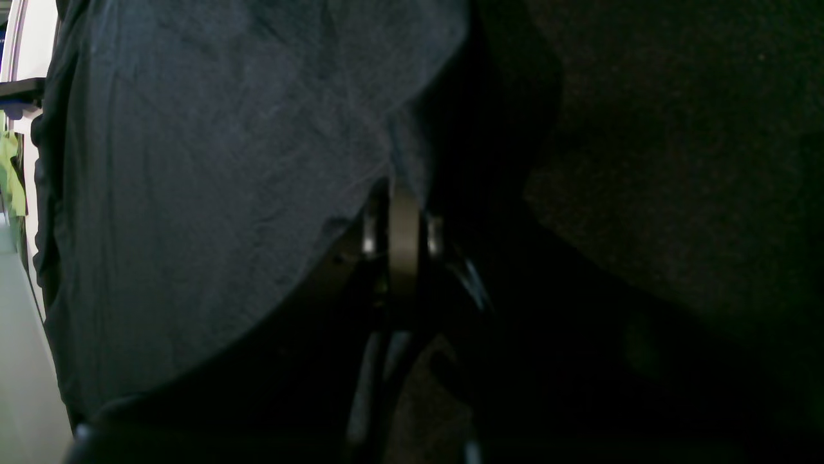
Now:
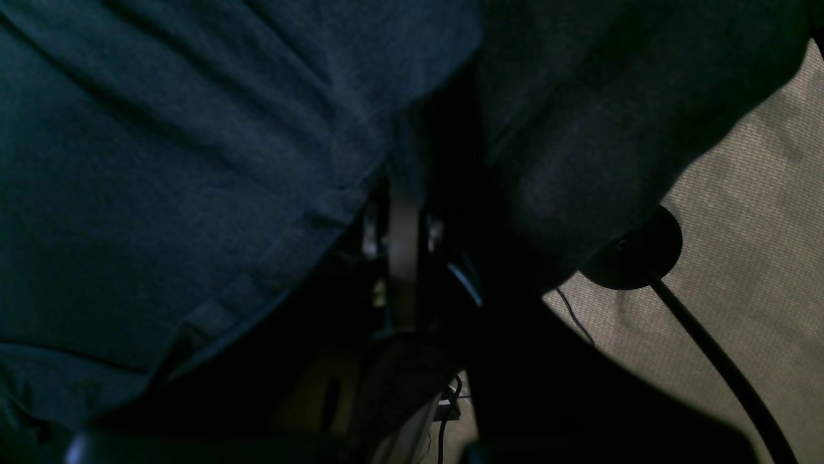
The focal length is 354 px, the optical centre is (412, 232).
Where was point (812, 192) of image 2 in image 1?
out of view
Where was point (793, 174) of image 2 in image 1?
out of view
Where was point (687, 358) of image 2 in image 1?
out of view
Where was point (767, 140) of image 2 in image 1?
out of view
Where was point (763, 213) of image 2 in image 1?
out of view
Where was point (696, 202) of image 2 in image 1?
out of view
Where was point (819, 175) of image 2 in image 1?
out of view
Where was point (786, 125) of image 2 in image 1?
out of view
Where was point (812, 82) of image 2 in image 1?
out of view
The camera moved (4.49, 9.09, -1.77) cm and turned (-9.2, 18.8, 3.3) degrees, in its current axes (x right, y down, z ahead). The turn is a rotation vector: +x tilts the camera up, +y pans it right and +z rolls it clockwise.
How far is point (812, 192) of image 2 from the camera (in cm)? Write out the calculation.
In image 1: out of view, so can't triangulate
Depth by eye ~ 62.3 cm
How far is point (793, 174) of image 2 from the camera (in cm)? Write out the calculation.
In image 1: out of view, so can't triangulate
Depth by eye ~ 62.3 cm
